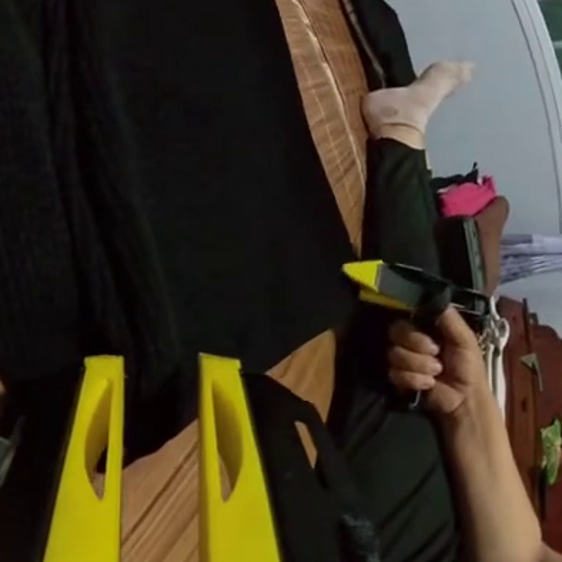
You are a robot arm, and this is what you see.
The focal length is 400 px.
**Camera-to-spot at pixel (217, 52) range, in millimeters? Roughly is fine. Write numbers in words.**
three hundred eighteen millimetres

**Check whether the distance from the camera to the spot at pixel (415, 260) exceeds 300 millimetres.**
yes

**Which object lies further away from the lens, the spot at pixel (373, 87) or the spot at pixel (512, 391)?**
the spot at pixel (512, 391)

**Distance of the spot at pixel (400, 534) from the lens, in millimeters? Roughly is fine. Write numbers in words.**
four hundred twenty millimetres

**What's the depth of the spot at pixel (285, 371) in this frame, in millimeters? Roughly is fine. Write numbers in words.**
four hundred seven millimetres

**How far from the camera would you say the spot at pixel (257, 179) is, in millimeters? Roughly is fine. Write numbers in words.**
three hundred forty-seven millimetres

